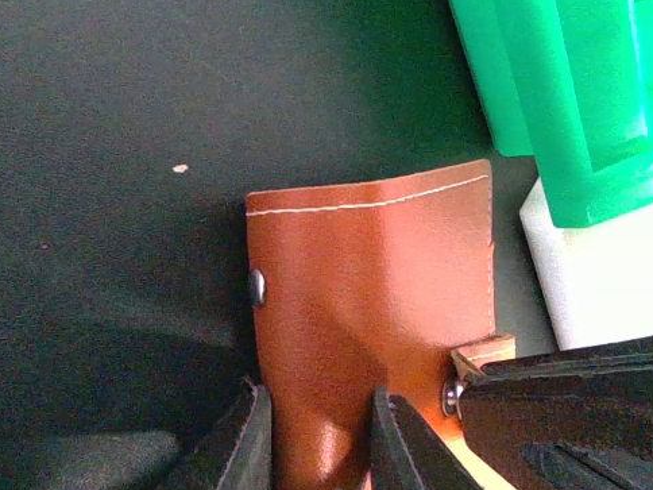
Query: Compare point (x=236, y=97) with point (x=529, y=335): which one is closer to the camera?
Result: point (x=236, y=97)
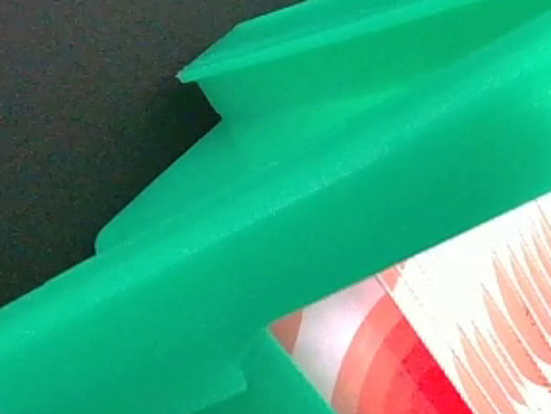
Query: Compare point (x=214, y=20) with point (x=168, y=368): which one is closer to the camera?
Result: point (x=168, y=368)
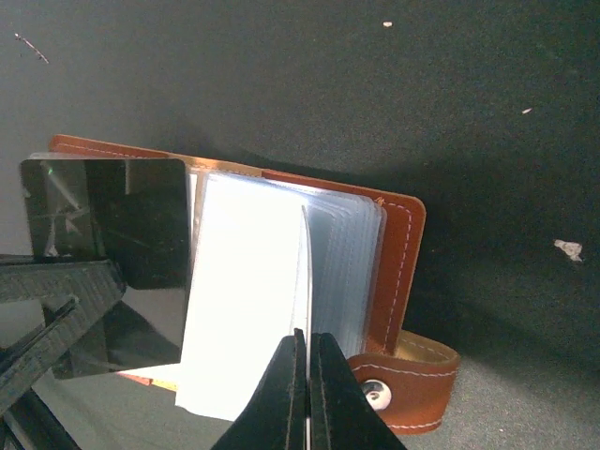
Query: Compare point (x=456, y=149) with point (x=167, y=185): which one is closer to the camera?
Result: point (x=456, y=149)
